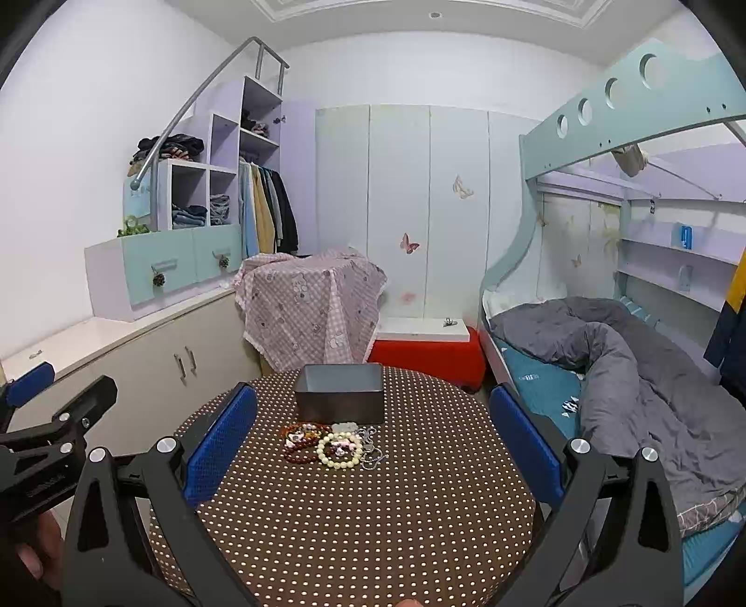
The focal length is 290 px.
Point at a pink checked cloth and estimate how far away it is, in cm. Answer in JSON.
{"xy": [309, 310], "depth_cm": 123.4}
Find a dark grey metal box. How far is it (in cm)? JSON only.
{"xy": [330, 392], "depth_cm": 42.8}
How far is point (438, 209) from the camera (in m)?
1.73
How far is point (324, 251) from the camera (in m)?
1.87
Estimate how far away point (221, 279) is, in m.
1.23
